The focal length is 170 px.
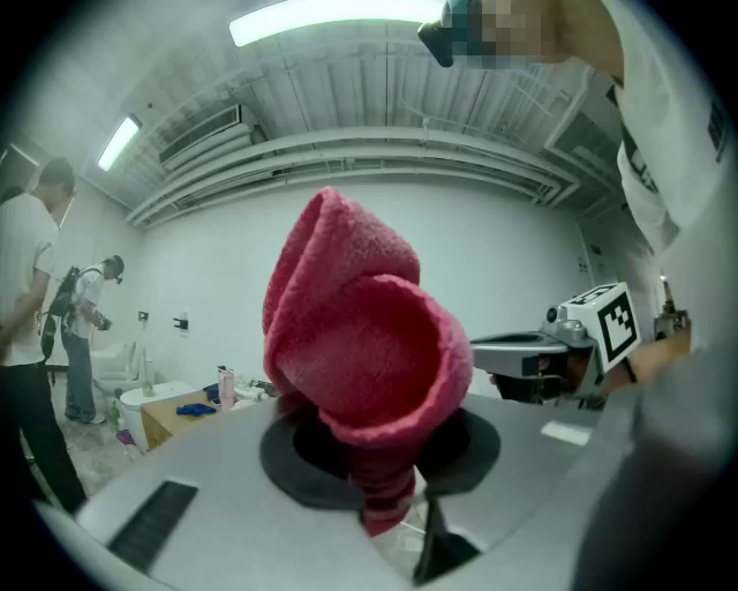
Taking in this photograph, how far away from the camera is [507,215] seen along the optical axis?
1383 millimetres

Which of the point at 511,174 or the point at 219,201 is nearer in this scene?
the point at 511,174

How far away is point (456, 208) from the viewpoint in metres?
1.421

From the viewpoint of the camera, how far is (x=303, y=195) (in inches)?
60.56

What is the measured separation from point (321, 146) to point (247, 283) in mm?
1380

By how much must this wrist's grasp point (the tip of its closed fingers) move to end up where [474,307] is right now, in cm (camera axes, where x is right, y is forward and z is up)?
(79.4, 112.1, -5.6)

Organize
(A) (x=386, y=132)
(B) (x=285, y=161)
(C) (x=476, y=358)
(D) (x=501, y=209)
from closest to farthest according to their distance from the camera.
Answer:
(C) (x=476, y=358), (A) (x=386, y=132), (B) (x=285, y=161), (D) (x=501, y=209)

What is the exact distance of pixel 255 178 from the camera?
148.3 centimetres

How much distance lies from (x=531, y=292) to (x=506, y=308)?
0.336 m

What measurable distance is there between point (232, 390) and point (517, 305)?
214.0 cm

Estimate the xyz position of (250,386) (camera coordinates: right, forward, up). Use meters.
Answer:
(-0.909, 1.068, -0.701)

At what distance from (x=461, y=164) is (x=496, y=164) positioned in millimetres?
318

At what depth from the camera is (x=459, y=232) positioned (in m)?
1.370

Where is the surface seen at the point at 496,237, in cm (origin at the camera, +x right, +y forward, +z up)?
(114.0, 134.2, 51.4)

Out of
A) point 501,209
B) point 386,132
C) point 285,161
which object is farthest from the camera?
point 501,209

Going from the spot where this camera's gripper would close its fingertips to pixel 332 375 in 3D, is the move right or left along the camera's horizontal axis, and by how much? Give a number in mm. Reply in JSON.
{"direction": "left", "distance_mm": 20}

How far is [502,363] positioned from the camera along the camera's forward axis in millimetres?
133

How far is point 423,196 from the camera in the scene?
146.1cm

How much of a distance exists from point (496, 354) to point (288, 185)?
2142mm

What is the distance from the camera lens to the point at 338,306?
5.6cm

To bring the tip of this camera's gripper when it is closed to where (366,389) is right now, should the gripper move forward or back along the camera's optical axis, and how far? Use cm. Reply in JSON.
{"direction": "back", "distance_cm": 5.6}

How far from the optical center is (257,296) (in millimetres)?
1351

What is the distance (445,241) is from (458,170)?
723mm

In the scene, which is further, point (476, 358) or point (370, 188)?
point (370, 188)

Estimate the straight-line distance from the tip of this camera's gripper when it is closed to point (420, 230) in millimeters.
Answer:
1469

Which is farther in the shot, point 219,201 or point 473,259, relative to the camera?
point 219,201

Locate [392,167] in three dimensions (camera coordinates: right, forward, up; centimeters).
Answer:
(19.2, 135.2, 112.5)
